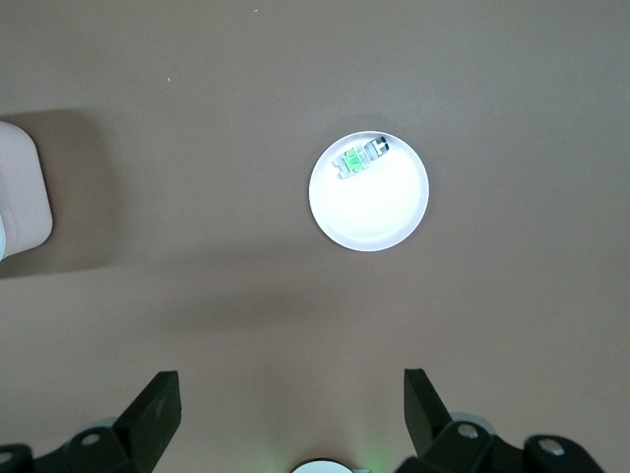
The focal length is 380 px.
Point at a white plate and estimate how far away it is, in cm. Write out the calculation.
Pixel: (379, 212)
Edge pixels: (308, 191), (428, 191)
Apparent span = 428 - 308 = 120 px
True span ≈ 18.6 cm
Depth = focal length * true span / apparent span = 380 * 18.6 / 120 = 58.9 cm
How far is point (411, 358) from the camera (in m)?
0.648
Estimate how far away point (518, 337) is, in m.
0.638
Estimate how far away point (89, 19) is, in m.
0.572
